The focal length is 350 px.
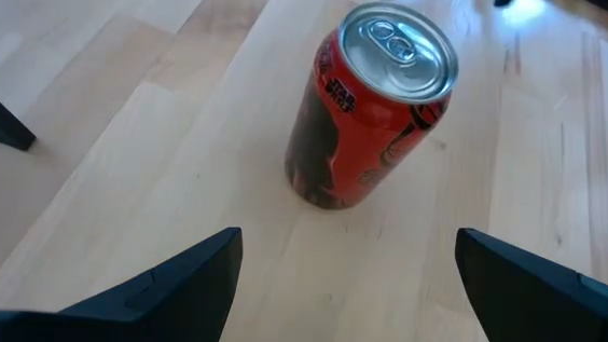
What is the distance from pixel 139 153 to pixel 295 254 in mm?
123

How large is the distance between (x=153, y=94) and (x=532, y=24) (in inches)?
16.09

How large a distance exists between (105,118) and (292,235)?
5.91 inches

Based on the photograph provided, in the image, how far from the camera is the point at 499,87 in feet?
1.098

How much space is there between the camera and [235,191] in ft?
0.780

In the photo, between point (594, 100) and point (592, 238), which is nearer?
point (592, 238)

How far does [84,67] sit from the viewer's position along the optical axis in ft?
0.831

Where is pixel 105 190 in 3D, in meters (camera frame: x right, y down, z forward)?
(-0.124, 0.012, 0.221)

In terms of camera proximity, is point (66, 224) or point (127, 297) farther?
point (66, 224)

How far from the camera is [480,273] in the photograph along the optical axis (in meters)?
0.090

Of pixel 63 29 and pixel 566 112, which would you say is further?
pixel 566 112

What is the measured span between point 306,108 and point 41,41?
209mm

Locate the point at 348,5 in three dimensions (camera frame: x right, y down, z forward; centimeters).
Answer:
(4.3, -15.8, 33.7)

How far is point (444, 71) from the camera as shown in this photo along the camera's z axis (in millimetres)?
154

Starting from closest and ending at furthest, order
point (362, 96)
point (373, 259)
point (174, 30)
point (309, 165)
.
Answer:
1. point (362, 96)
2. point (309, 165)
3. point (373, 259)
4. point (174, 30)

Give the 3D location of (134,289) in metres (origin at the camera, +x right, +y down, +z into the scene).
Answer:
(-0.032, 0.023, 0.067)

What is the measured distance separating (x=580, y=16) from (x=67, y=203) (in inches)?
22.30

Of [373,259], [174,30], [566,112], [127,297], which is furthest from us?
[566,112]

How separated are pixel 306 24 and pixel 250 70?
0.076m

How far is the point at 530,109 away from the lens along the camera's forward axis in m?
0.332

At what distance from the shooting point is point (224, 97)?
0.266 metres

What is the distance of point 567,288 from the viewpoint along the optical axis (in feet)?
0.208

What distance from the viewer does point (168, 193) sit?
0.228m
